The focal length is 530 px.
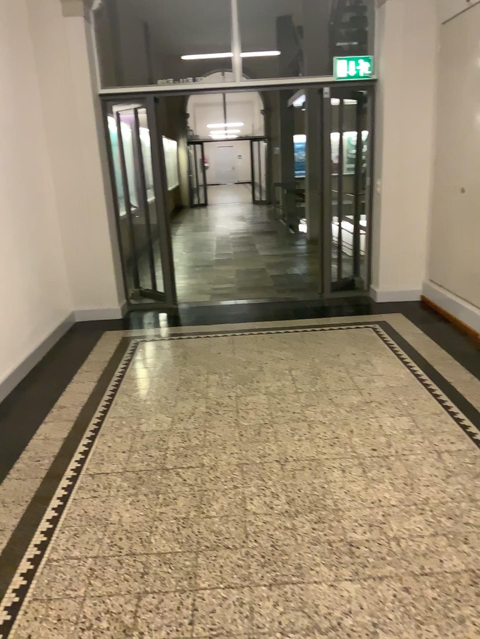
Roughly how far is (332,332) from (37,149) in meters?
3.02

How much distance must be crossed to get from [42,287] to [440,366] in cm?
327

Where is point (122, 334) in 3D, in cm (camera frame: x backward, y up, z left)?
(-482, -20, 106)

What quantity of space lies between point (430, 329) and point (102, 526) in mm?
3258

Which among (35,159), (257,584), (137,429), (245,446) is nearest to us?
(257,584)

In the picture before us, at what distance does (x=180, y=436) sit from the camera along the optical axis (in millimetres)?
2996

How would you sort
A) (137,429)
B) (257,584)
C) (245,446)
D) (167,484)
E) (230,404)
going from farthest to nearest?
(230,404) > (137,429) > (245,446) > (167,484) > (257,584)

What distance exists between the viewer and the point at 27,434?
10.2ft

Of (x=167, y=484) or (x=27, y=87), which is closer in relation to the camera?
(x=167, y=484)

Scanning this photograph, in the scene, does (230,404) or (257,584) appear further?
(230,404)

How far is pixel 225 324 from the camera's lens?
4.92 m

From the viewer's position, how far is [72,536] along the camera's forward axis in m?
2.23

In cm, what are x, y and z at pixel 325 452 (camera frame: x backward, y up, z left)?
(-277, -73, -45)

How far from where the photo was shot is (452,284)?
15.2 feet

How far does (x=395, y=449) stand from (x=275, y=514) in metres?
0.81

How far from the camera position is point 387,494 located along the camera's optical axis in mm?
2391

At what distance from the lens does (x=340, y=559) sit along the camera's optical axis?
2023mm

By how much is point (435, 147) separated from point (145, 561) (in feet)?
14.4

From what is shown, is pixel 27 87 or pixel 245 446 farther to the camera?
pixel 27 87

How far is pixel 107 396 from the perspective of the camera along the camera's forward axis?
3.55 m

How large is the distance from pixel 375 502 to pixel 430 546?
323mm

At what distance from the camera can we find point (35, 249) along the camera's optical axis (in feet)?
14.6

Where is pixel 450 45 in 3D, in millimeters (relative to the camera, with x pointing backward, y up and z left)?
(-4504, 2271, -1789)
